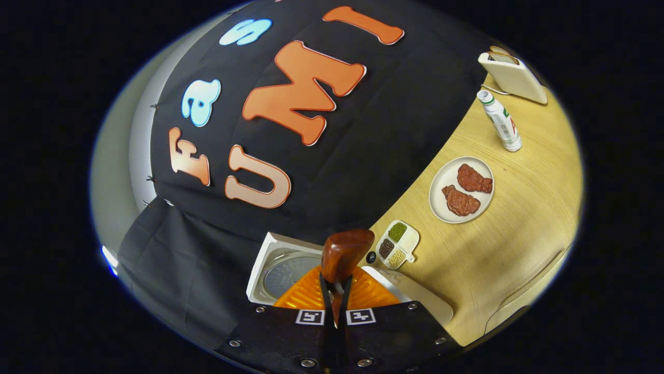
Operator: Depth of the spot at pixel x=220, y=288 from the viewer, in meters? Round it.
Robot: 0.50
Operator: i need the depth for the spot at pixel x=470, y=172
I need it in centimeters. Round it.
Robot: 34
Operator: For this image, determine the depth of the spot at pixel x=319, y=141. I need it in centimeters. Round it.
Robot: 56
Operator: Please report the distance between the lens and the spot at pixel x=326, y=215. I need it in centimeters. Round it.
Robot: 78
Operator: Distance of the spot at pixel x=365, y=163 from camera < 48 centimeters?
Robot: no
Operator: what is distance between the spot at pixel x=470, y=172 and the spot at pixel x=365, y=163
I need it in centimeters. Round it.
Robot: 38
